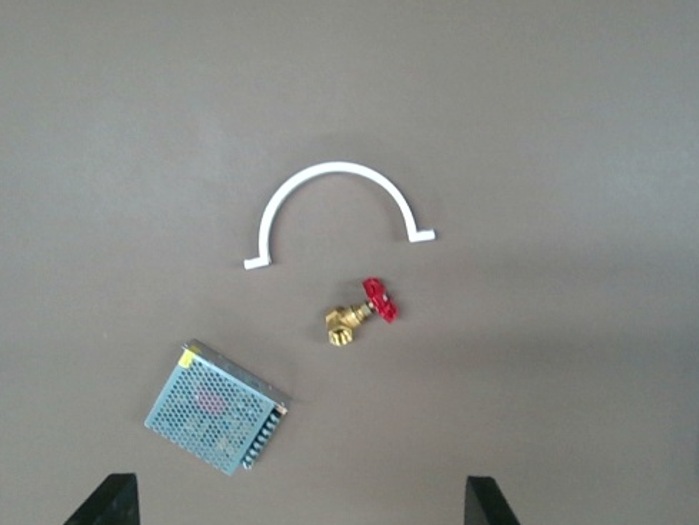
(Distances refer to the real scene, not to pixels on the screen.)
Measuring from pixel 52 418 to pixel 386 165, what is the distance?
47.8 centimetres

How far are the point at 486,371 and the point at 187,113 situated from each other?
42.2 cm

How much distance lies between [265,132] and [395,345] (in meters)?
0.266

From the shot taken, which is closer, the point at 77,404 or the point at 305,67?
the point at 305,67

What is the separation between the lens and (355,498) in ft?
2.031

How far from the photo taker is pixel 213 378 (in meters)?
0.575

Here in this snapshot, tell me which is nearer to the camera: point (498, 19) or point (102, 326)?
point (498, 19)

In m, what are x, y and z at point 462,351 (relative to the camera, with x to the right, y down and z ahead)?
(0.122, 0.097, 0.601)

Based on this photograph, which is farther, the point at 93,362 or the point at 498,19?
the point at 93,362

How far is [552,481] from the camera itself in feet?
2.002

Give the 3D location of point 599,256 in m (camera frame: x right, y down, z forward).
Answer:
(0.263, -0.005, 0.588)

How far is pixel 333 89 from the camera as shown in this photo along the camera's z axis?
583 millimetres

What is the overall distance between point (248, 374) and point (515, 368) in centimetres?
29.2

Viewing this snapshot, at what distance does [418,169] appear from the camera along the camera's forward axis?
58.6 centimetres

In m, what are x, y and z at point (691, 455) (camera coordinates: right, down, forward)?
(0.377, 0.213, 0.603)

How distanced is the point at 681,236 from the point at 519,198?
17.3 centimetres

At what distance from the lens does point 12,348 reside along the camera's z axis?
2.023 feet

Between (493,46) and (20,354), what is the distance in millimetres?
615

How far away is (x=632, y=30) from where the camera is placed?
0.570m

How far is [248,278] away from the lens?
23.68 inches

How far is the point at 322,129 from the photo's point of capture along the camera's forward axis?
58.6 cm
